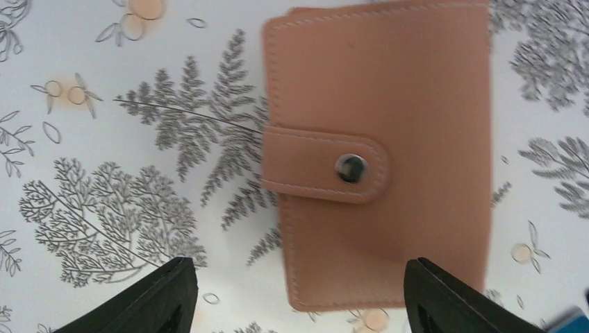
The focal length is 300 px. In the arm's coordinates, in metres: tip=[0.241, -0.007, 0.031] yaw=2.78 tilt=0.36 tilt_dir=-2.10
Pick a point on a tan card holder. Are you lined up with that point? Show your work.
Tan card holder: at (378, 153)
Where the gripper would land: (299, 257)
Offset right in the image ≈ 0.026 m
Offset up in the image ≈ 0.038 m
Image right, in the arm's axes = (cos(yaw), sin(yaw)) = (cos(2.78), sin(2.78)) = (-0.935, 0.354)
Image up, in the arm's axes = (-sin(yaw), cos(yaw)) = (-0.354, -0.935)
Move = offset right × image right + offset up × image up = 0.026 × (-0.935, 0.354) + 0.038 × (-0.354, -0.935) = (-0.038, -0.026) m
New position = tip + move = (0.241, -0.007) + (-0.038, -0.026) = (0.203, -0.033) m
Length of the move = √((-0.038)² + (-0.026)²) = 0.046 m
Lined up (within 0.02 m)? 0.046 ≥ 0.02, so no
